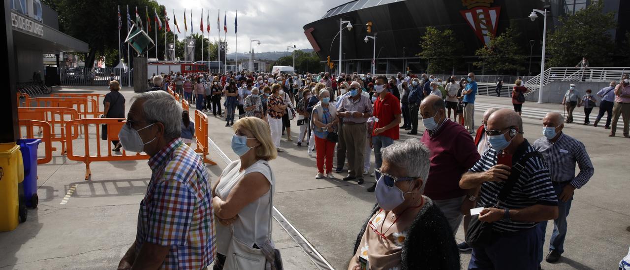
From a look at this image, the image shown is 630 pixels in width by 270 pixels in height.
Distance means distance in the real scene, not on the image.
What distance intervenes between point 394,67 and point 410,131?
47951mm

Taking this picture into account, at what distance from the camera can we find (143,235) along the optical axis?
7.79ft

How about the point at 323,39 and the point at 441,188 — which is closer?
the point at 441,188

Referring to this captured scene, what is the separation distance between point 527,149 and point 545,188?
0.29 meters

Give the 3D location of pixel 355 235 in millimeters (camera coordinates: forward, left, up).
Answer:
(5695, -510, -1281)

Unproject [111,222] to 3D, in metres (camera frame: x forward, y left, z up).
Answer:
(5.96, 2.71, -1.16)

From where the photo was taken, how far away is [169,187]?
2.19 meters

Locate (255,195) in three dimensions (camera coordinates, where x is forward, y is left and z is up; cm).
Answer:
(296, 39, -40)

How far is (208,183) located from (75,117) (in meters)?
11.5

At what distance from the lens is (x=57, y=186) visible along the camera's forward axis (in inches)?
304

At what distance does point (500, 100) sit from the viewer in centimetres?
3162

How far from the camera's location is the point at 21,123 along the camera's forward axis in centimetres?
785

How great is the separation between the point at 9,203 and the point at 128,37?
25811 millimetres

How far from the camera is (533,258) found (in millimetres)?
3176

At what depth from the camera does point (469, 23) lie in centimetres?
4603

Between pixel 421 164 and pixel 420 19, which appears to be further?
pixel 420 19

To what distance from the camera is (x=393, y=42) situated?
188ft

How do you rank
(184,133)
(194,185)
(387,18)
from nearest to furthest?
(194,185), (184,133), (387,18)

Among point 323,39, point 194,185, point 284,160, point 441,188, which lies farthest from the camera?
point 323,39

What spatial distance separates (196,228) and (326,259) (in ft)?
9.37

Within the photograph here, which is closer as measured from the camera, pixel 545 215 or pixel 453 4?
pixel 545 215

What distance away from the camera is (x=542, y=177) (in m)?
3.00

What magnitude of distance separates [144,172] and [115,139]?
1.42m
